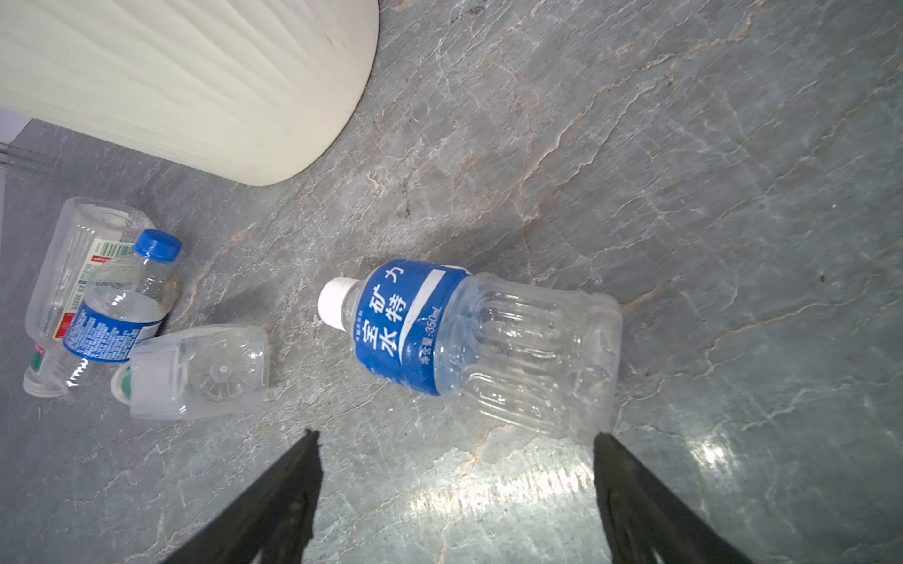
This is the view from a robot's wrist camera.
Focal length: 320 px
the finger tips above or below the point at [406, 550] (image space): above
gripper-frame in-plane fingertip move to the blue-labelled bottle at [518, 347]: right 39mm and down 34mm
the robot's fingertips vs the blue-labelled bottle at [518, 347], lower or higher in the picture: lower
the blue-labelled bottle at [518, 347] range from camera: 187mm
